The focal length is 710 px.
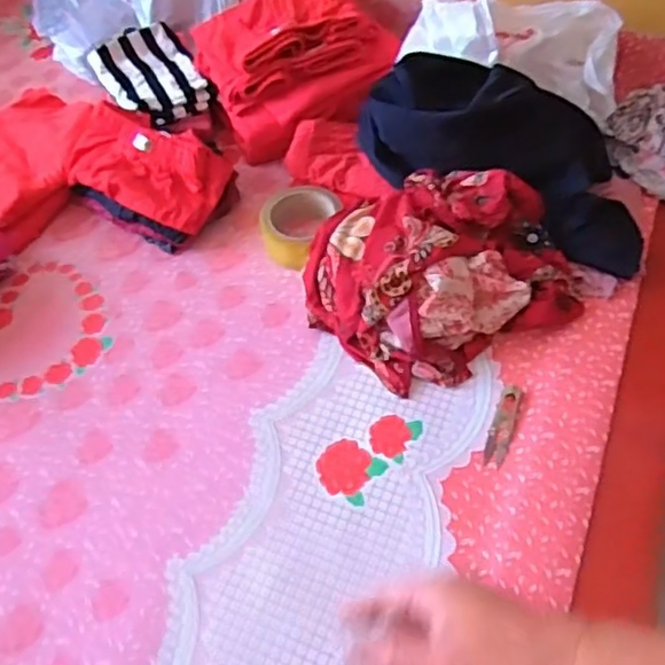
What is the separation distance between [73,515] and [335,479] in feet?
0.84

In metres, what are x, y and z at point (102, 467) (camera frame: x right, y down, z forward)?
(-0.232, 0.136, 0.713)

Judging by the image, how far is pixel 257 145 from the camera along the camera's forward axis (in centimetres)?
91.5

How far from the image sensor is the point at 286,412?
2.415ft

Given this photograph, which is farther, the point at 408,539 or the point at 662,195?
the point at 662,195

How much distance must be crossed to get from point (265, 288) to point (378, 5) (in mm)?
481

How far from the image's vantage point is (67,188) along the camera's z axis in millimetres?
919

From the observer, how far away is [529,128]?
76.2 centimetres

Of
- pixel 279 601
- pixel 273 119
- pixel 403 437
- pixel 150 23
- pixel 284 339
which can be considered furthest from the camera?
pixel 150 23

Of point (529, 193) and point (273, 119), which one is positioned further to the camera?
point (273, 119)

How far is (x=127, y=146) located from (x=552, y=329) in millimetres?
550

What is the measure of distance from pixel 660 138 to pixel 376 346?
0.46 metres

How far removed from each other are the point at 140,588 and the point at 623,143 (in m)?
0.74

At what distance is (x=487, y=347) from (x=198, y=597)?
0.39m

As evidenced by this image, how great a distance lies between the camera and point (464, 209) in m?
0.76

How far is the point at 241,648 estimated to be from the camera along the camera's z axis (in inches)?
23.81

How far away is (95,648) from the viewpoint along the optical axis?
616 millimetres

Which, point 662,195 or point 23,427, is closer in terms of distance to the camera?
point 23,427

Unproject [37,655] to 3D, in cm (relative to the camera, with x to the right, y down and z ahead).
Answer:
(-25.8, 28.2, 61.7)

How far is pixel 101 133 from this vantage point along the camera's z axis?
2.896 ft

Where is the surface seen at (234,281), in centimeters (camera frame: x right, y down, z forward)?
(-11.7, -6.1, 84.0)

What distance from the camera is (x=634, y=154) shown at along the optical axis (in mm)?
866

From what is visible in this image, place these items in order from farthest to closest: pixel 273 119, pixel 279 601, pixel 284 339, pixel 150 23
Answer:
pixel 150 23
pixel 273 119
pixel 284 339
pixel 279 601
